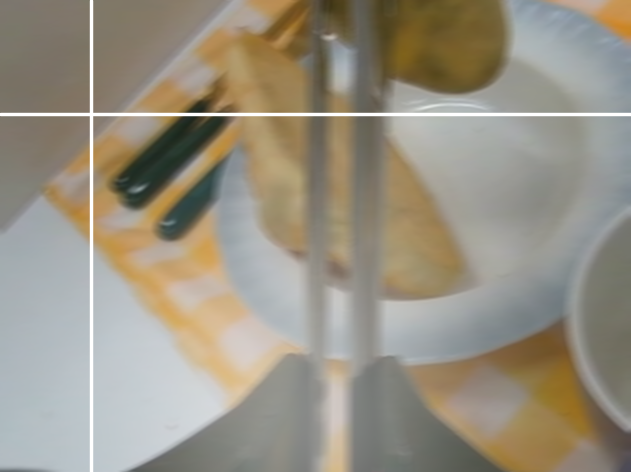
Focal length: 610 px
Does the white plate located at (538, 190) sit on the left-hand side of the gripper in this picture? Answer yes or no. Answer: no
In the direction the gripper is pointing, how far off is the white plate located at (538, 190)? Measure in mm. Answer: 136 mm in the pointing direction.
